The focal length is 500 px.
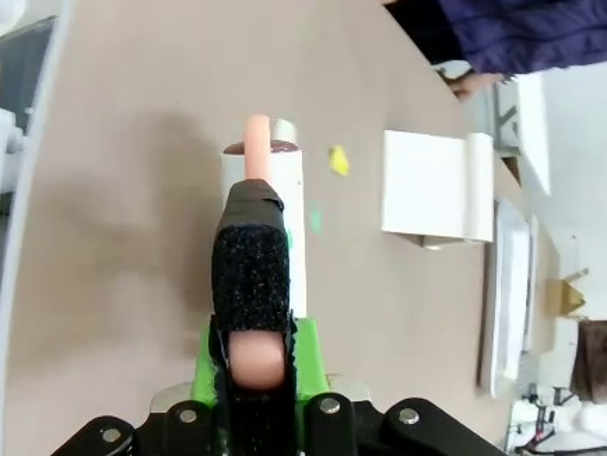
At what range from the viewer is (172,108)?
0.274 meters

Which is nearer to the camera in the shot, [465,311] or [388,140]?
[388,140]

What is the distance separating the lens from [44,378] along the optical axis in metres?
0.204

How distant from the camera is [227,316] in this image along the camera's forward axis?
0.115 m

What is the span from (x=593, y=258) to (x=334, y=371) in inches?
153.78

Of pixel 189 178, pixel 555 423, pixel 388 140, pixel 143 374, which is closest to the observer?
pixel 143 374

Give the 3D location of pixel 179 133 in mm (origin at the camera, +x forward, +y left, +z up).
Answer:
(277, 70, 54)

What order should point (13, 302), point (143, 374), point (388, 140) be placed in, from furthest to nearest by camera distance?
point (388, 140)
point (143, 374)
point (13, 302)

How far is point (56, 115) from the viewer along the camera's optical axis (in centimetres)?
21.2

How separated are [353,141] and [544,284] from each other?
229.7 centimetres

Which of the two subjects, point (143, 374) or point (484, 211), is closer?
point (143, 374)

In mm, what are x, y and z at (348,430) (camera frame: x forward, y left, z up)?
(100, -10, -42)

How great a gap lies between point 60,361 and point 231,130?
175 millimetres

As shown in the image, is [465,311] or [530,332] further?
[530,332]

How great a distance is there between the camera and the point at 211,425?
0.103 m

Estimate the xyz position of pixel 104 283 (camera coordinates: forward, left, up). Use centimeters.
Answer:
(23.4, 9.8, -2.7)

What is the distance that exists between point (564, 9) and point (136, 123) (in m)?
0.649

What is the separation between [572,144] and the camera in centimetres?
376.9

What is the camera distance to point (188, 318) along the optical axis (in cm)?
28.1

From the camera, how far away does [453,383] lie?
713 millimetres

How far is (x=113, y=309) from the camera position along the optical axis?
239mm

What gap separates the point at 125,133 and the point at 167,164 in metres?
0.032

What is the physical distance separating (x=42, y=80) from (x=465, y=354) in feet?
2.351
